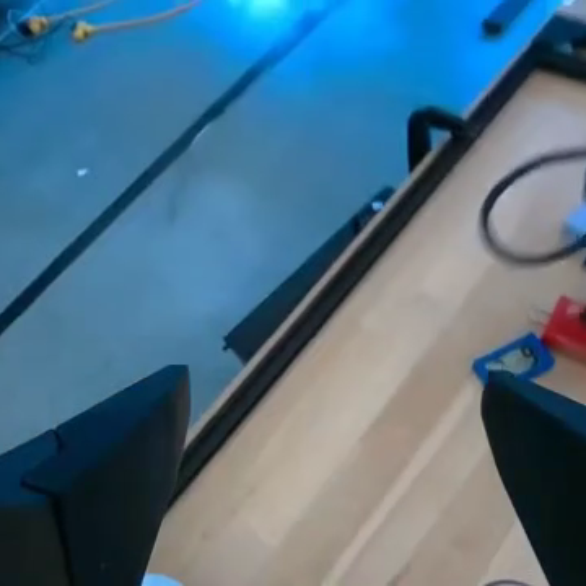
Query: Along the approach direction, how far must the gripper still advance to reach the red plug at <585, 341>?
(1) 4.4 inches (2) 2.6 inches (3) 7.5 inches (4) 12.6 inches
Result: 4
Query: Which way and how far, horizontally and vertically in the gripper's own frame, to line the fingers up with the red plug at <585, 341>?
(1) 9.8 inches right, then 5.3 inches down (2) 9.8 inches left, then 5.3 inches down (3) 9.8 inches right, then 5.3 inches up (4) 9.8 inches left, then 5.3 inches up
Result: 1
